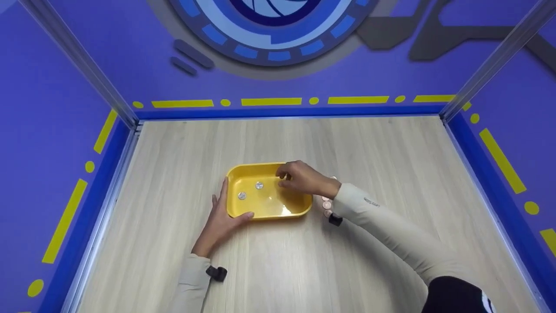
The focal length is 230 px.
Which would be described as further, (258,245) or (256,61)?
(256,61)

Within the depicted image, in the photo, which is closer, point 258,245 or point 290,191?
point 258,245

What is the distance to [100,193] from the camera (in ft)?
2.44

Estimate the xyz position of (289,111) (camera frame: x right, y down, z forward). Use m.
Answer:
(0.055, -0.155, 0.871)

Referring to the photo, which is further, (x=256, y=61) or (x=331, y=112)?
(x=331, y=112)

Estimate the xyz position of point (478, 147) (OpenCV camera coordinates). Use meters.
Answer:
(0.689, -0.016, 0.779)

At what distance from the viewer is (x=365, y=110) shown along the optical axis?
0.87 metres

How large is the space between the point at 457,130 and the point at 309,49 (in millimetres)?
664

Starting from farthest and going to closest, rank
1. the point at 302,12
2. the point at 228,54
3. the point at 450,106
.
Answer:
the point at 450,106 → the point at 228,54 → the point at 302,12

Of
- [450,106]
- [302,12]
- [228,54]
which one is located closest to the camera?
[302,12]

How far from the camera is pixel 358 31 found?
2.050 ft

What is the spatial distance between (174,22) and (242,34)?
6.84 inches

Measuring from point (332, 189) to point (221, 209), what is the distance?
0.28 meters

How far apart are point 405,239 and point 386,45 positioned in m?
0.52

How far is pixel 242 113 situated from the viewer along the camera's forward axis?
2.833 ft

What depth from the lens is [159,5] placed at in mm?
557

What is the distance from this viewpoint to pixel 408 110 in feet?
2.94

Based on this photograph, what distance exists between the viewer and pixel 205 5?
22.10 inches

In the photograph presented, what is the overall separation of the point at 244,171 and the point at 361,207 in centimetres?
36.8

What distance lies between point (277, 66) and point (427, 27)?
42.0 cm

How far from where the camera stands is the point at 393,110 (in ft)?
2.89

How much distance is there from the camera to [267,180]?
72.3 centimetres

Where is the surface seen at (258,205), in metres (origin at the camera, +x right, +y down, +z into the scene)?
(-0.047, 0.156, 0.677)
